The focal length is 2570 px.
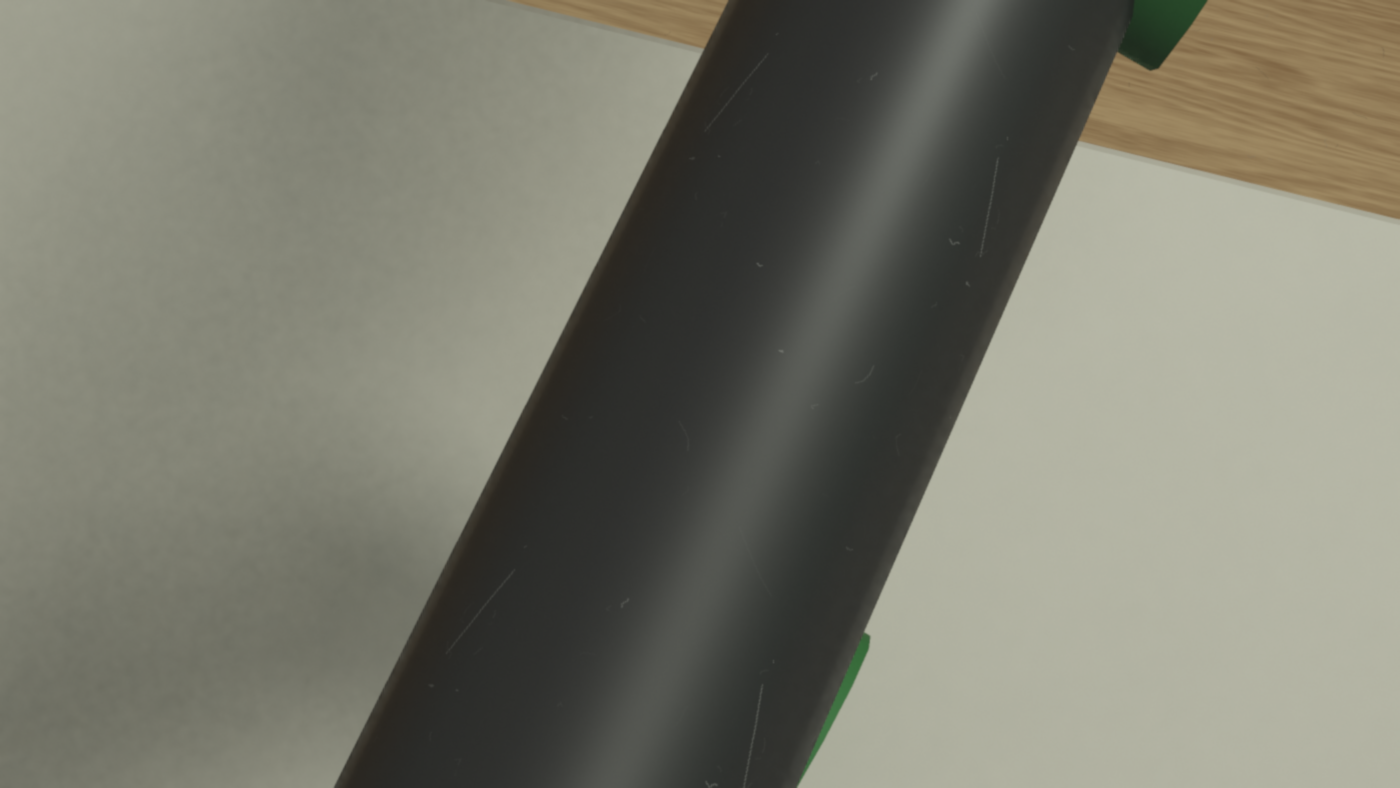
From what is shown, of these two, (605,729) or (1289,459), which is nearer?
(605,729)

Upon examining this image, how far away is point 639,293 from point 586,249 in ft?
1.40

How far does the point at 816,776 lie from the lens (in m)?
0.69

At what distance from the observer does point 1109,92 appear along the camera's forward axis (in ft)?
4.85

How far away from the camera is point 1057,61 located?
29.3 centimetres

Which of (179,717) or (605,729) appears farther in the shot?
(179,717)

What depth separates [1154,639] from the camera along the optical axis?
2.287 feet

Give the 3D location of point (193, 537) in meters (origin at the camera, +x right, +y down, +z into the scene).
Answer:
(-0.136, 0.039, 0.693)

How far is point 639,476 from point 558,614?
17 millimetres

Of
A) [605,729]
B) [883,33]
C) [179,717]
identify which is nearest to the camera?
[605,729]

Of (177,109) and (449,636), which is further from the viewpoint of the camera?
(177,109)

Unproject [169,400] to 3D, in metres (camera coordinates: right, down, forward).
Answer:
(-0.144, 0.002, 0.696)

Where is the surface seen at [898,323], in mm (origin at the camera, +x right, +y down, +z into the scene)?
(21, -8, 277)

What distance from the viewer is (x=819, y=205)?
27.7cm

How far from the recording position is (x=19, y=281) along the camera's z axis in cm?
69.8

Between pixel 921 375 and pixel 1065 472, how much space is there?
42.9 centimetres

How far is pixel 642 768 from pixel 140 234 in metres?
0.47

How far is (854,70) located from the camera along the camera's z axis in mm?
282

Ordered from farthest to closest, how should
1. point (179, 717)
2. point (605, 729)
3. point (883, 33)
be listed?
1. point (179, 717)
2. point (883, 33)
3. point (605, 729)

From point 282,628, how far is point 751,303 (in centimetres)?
44.1

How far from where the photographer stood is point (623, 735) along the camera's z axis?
256 millimetres

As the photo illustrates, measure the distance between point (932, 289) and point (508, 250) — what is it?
431 mm

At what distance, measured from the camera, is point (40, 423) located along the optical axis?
2.279 ft
